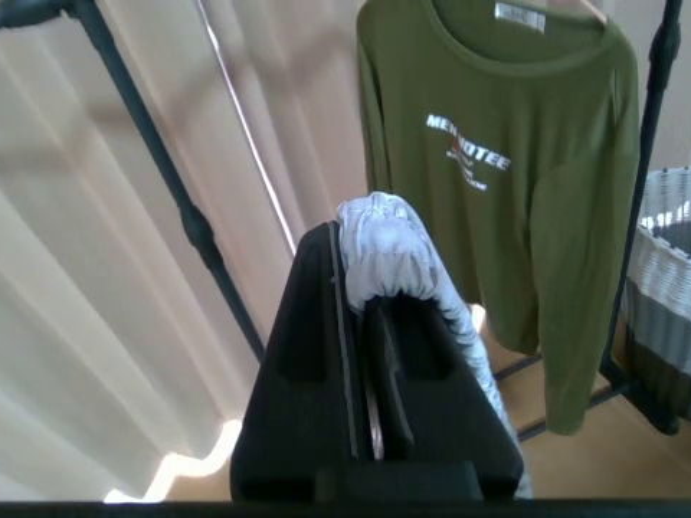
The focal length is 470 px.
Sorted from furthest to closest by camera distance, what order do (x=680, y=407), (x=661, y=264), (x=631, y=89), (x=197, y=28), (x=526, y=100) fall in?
(x=680, y=407) > (x=661, y=264) > (x=197, y=28) > (x=526, y=100) > (x=631, y=89)

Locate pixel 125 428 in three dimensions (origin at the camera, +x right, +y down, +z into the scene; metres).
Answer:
(-0.510, 0.394, 1.054)

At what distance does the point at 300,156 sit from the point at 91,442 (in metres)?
0.808

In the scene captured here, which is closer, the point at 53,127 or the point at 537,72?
the point at 537,72

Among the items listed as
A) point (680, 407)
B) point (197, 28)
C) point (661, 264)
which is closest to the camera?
point (197, 28)

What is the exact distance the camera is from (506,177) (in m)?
0.618

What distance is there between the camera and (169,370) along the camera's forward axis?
39.24 inches

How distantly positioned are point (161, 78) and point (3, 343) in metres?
0.562

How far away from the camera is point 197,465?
1.203 m

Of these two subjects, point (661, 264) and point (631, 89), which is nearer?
point (631, 89)

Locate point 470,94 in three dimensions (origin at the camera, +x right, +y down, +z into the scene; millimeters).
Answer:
(150, -200, 582)

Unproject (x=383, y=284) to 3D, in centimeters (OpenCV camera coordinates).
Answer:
(0.7, 0.5, 9.1)

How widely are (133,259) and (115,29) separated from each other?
393 millimetres

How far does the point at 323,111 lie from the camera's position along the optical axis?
2.699 ft

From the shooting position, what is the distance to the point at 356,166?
0.891 m

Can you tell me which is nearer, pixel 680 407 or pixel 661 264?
pixel 661 264

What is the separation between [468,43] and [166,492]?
1.221 meters

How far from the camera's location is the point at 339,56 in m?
0.754

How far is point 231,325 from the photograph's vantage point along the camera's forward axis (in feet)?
3.192

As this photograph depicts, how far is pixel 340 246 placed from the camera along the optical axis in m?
0.104

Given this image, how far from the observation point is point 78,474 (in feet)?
3.507

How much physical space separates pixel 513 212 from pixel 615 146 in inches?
7.04

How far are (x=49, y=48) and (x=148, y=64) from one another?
0.133 meters
